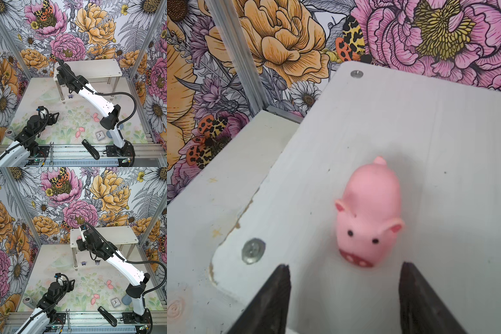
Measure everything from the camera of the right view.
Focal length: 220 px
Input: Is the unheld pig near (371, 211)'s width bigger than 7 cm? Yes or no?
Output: No.
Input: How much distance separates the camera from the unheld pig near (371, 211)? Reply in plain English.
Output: Depth: 10 cm.
